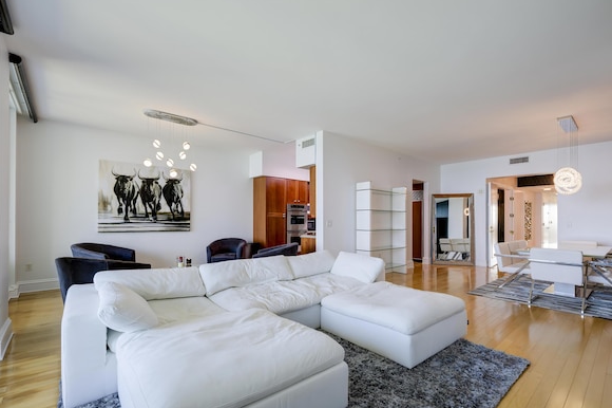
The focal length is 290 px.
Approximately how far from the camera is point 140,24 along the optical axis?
8.11 ft

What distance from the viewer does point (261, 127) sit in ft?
16.6

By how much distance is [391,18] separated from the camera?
90.5 inches

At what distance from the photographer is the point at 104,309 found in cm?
188

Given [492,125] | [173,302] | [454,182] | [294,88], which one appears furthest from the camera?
[454,182]

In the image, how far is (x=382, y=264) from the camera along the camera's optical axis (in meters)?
3.73

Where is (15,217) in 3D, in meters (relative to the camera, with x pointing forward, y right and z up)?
(4.68, -4.50, -0.21)

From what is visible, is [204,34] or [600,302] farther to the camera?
[600,302]

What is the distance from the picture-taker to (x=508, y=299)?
4.16 m

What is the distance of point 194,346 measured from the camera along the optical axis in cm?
168

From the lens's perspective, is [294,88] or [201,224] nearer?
[294,88]

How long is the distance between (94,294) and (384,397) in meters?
2.38

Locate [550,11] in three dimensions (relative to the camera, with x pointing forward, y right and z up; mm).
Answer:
(2144, 1825, 1434)

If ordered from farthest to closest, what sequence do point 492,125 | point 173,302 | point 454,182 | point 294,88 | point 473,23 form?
1. point 454,182
2. point 492,125
3. point 294,88
4. point 173,302
5. point 473,23

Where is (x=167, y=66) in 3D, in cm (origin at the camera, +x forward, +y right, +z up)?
(310, -143, 142)

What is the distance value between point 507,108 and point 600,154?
3.51 m

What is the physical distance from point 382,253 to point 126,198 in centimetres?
513

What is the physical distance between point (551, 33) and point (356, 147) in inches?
142

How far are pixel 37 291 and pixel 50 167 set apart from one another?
6.61 ft

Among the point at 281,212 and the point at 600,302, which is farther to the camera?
the point at 281,212

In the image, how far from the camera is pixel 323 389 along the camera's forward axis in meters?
1.65

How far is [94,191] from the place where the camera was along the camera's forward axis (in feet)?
17.4

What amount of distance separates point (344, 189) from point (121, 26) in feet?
13.0
